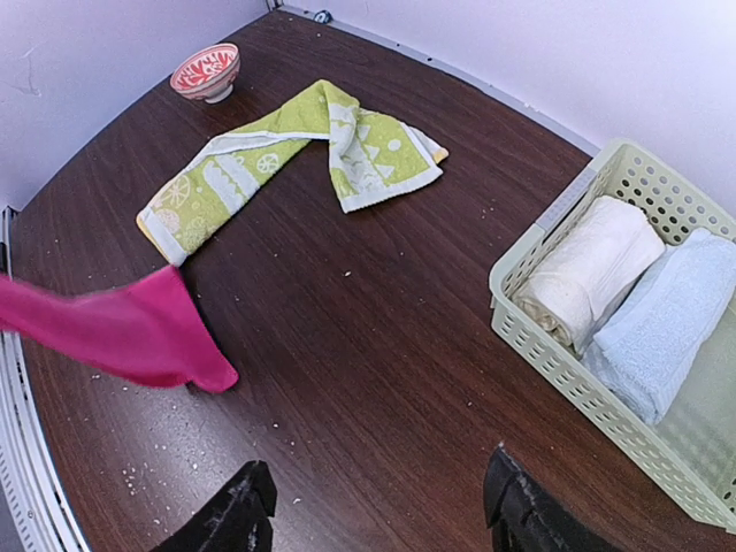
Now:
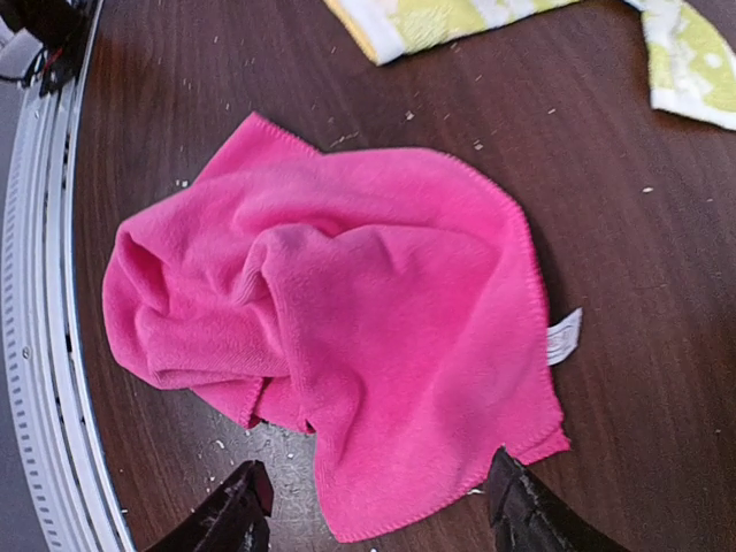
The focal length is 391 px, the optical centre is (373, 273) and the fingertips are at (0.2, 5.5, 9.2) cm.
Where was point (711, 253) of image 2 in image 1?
[411, 288]
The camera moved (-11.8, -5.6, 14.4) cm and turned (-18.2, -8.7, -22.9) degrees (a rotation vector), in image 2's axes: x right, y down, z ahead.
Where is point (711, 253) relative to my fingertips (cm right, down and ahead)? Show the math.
In image 1: (411, 288)
Lens distortion: too large to triangulate
Depth by eye ≈ 18.3 cm
Right of the camera ≈ 21.5 cm
Down from the camera ≈ -1.3 cm
Offset = (right, down, depth) − fingertips = (21.5, -1.3, 18.3) − (0.2, 5.5, 9.2) = (21.3, -6.8, 9.1) cm
Would the fingertips close on that exact spot? no
